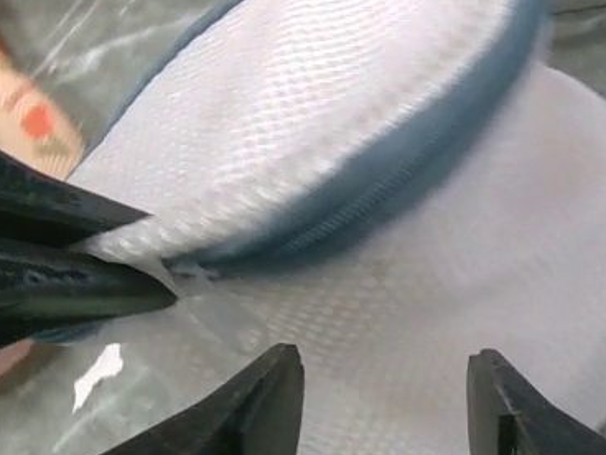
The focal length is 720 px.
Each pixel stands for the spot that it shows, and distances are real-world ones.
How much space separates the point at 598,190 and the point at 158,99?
134mm

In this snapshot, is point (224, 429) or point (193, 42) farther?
point (193, 42)

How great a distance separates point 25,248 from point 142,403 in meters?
0.218

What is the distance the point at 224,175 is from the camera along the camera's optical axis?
0.186m

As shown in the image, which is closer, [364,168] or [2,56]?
[364,168]

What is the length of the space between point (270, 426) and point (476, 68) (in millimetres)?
78

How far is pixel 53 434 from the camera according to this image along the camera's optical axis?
34.7 cm

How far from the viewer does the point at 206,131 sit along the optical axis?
205mm

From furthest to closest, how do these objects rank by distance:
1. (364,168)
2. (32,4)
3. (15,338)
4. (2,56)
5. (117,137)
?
(32,4)
(2,56)
(117,137)
(15,338)
(364,168)

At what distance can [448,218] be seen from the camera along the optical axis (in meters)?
0.148

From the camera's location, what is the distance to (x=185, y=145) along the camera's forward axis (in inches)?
8.13

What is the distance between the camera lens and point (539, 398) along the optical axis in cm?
10.4

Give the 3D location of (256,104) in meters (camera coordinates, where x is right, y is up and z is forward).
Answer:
(-0.012, 0.032, 0.197)

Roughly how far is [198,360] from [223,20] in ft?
0.387

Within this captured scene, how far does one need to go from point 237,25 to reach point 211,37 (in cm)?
1.3

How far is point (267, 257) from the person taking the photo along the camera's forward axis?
0.441 feet

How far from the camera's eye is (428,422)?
6.75 inches

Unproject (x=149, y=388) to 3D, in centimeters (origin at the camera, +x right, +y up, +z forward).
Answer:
(-6.8, -7.3, 33.3)

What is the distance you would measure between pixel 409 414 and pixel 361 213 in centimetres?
6.5

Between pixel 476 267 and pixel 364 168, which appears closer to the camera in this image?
pixel 364 168

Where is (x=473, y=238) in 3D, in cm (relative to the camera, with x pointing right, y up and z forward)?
(3.7, -0.2, 15.2)

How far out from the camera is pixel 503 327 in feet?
0.537

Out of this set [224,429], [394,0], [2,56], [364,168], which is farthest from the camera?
[2,56]
